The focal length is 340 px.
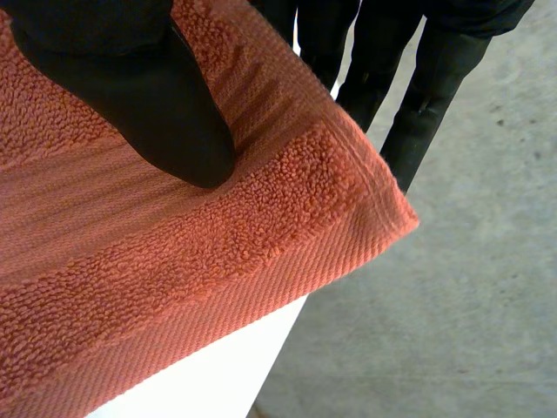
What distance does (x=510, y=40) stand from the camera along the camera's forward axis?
0.469 metres

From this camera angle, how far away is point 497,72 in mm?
491

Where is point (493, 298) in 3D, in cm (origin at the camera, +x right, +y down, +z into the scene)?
(41.3, 17.5, 64.5)

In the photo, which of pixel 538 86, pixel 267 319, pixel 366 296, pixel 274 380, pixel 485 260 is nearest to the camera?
pixel 267 319

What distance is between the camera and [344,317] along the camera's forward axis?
2.706ft

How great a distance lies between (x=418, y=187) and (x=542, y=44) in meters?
0.262

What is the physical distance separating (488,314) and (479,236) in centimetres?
17.8

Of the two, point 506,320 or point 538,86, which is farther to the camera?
point 506,320

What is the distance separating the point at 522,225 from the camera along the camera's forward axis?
56.8 centimetres

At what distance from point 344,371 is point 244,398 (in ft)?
2.542

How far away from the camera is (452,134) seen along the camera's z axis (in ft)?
1.805

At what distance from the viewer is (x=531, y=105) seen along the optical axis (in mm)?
492

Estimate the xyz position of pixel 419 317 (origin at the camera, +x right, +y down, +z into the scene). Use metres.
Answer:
(0.310, 0.239, 0.734)

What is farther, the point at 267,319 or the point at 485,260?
the point at 485,260

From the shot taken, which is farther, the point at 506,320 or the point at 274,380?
the point at 274,380

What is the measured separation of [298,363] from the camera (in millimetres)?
979

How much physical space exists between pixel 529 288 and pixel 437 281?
151mm

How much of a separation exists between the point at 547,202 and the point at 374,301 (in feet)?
1.247

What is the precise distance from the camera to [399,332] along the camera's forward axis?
0.774 metres

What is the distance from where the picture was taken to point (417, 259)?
2.213 feet

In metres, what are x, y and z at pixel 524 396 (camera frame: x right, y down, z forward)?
(0.522, 0.400, 0.714)

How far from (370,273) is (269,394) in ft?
2.117

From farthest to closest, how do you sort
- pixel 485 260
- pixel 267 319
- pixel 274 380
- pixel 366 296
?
pixel 274 380
pixel 366 296
pixel 485 260
pixel 267 319
